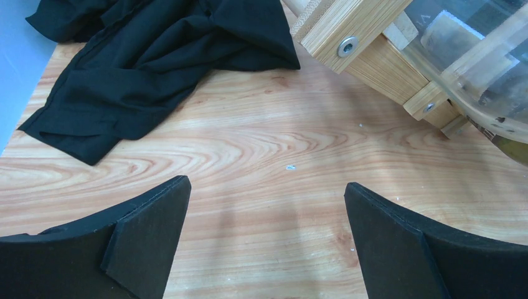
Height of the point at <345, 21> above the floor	15.8 centimeters.
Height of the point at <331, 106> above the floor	0.0 centimeters.
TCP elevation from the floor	7.9 centimeters.
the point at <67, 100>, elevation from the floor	1.8 centimeters.
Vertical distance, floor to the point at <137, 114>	2.0 centimeters.
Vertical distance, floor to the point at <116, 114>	2.3 centimeters.
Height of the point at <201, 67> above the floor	2.5 centimeters.
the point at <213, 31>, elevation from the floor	5.6 centimeters.
